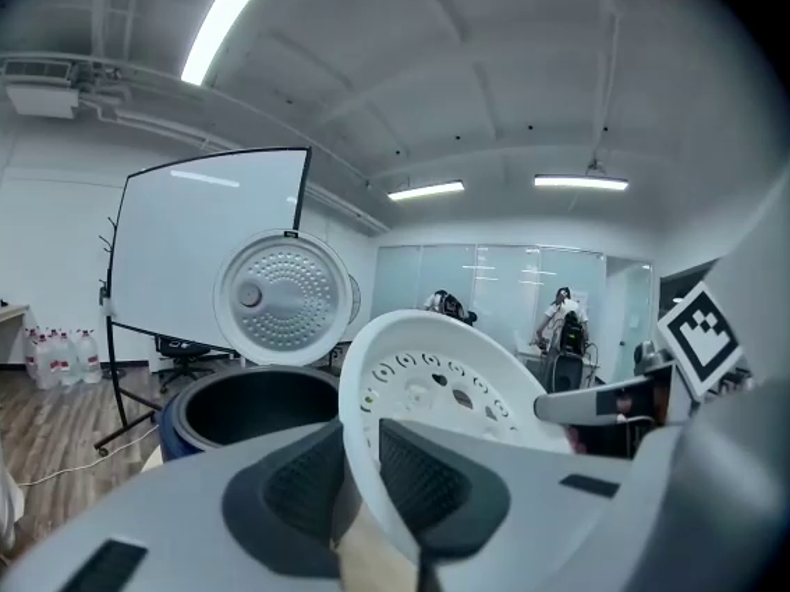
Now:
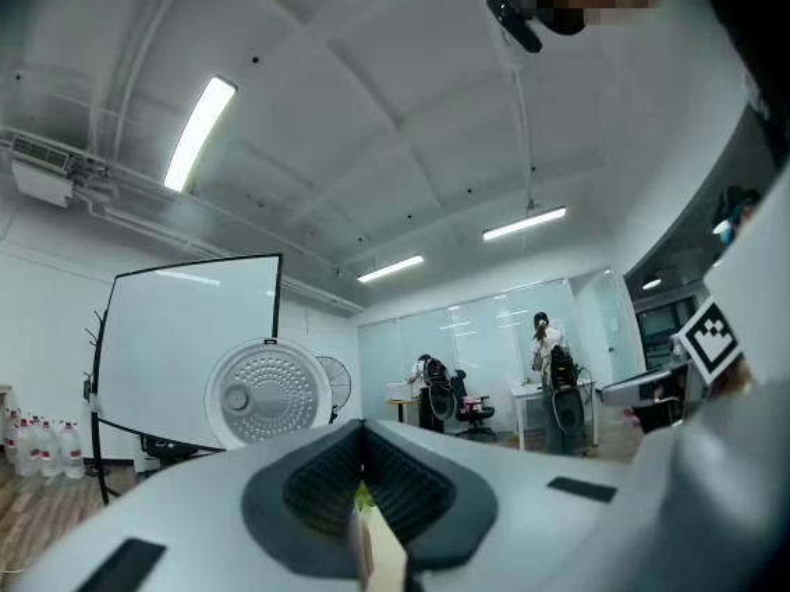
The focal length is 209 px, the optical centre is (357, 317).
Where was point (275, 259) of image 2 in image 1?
[302, 153]
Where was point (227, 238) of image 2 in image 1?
[250, 135]
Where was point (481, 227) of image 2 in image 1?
[534, 170]
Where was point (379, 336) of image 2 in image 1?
[399, 261]
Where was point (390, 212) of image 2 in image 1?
[437, 128]
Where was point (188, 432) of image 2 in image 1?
[199, 332]
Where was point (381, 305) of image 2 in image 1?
[407, 229]
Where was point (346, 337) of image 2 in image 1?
[364, 256]
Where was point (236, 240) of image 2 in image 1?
[258, 139]
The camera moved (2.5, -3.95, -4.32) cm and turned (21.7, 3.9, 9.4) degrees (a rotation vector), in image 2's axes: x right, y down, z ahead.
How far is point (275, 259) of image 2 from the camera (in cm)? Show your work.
Match in image 1: (302, 153)
Lens distortion: too large to triangulate
Estimated depth ~ 93.1 cm
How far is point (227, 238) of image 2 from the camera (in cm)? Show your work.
Match in image 1: (250, 135)
Lens distortion: too large to triangulate
Estimated depth ~ 291.3 cm
